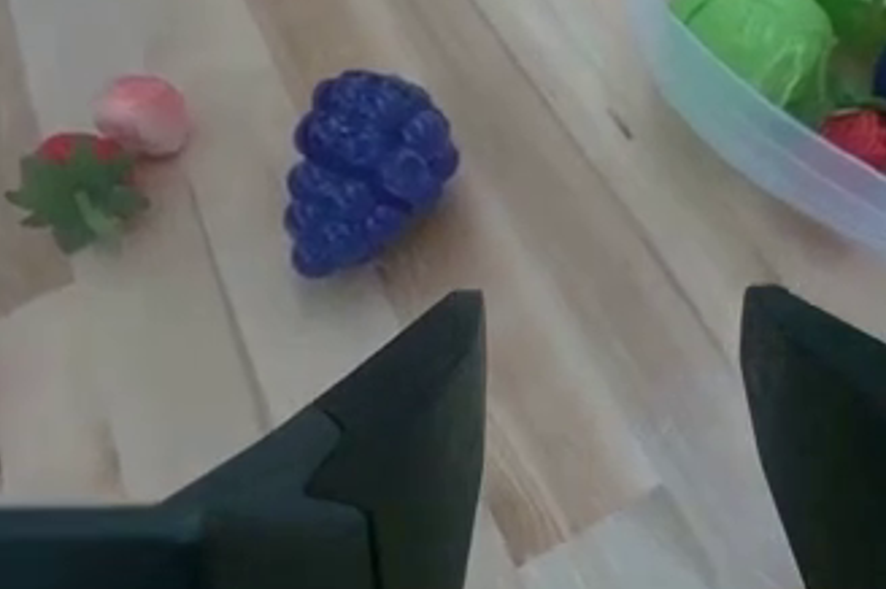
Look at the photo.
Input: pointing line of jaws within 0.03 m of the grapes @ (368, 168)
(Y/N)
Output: N.
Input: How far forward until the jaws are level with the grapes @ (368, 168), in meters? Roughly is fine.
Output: Around 0.14 m.
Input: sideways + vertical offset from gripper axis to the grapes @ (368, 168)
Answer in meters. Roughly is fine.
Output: Left 0.06 m; down 0.03 m.
